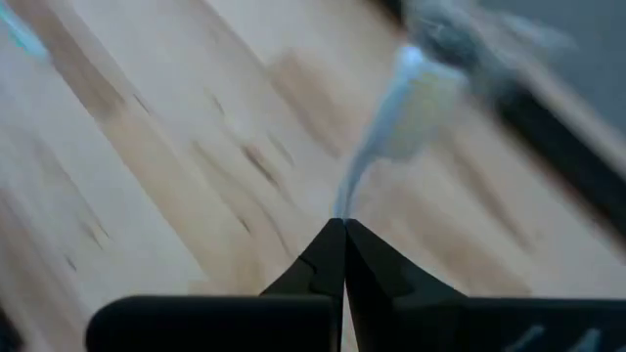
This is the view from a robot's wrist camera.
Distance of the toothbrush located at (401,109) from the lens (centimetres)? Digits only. 22.6
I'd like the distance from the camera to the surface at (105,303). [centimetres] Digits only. 23.7
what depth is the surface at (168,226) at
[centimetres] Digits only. 23.8
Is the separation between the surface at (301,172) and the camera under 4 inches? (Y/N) N
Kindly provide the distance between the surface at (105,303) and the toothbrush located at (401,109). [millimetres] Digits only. 263
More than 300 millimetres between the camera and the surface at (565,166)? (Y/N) N
